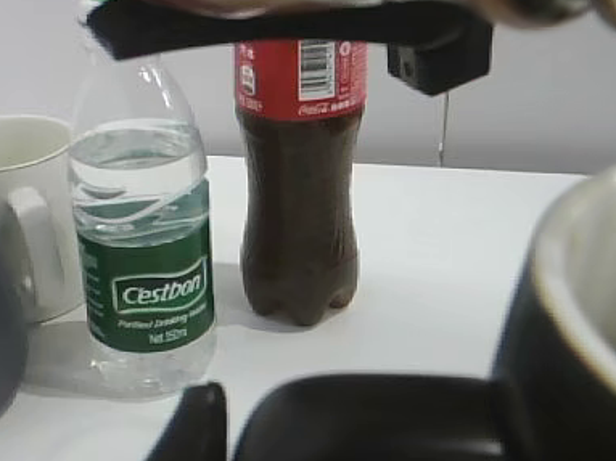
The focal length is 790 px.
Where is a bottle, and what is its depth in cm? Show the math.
Location: (139, 185)
Edges: (74, 218), (207, 212)
Size in the image = √((207 - 74)² + (218 - 212)²) = 133 px
Physical size ≈ 5.6 cm
Depth = focal length · physical size / size in the image = 790 · 5.6 / 133 = 33.3 cm
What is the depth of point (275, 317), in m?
0.416
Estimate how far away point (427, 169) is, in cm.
58.3
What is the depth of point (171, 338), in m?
0.349
